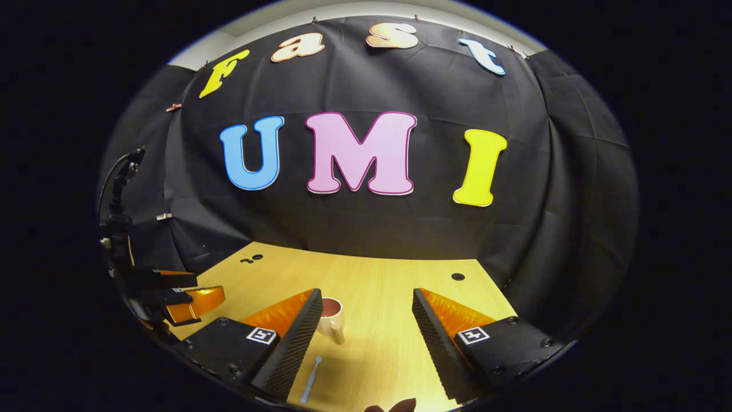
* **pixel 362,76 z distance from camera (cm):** 44
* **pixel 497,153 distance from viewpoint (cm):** 47
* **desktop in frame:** Yes
